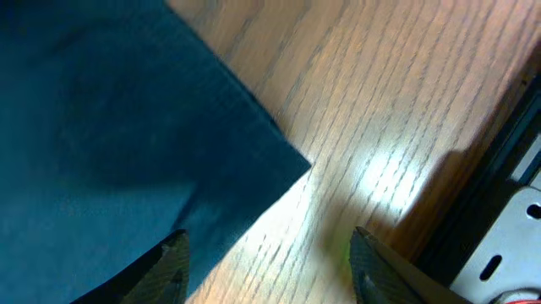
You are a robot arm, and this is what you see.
the navy cloth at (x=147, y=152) ahead of fingertips along the tool axis = 5 centimeters
left or right from the jaws to the navy cloth = left
